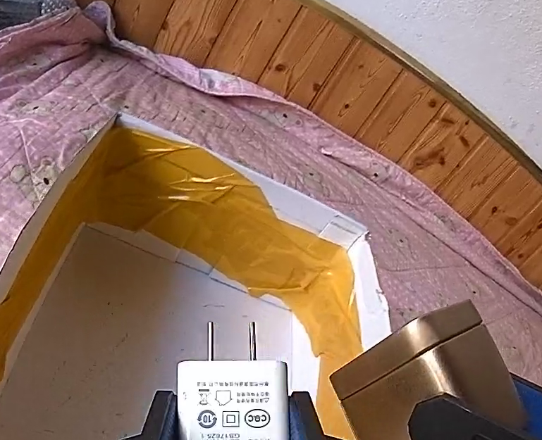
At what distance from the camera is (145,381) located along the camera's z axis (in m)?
0.288

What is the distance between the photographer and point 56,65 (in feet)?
1.691

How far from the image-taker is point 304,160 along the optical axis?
66.9 cm

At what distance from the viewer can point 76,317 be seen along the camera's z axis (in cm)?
29.5

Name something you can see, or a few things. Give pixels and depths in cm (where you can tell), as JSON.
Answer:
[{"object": "open white box", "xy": [6, 308]}, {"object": "white charger", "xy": [233, 435], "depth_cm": 10.1}]

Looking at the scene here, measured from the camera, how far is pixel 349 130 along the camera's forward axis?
72.5 cm

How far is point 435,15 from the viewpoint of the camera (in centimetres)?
60.1

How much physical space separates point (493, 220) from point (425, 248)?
0.197 m

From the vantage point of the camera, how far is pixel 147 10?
2.079 feet

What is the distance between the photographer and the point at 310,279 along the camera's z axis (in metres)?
0.395

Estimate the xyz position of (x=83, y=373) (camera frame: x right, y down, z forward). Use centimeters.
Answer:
(-13.0, 10.4, 26.6)

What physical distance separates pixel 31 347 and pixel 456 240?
74.2cm

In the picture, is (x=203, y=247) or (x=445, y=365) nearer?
(x=445, y=365)

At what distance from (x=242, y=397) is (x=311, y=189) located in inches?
20.64

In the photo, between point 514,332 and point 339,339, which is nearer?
point 339,339

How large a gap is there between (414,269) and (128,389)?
1.596ft

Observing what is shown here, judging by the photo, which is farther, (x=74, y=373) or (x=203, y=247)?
(x=203, y=247)

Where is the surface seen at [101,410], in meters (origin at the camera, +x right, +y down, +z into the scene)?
(-0.113, 0.125, 0.254)
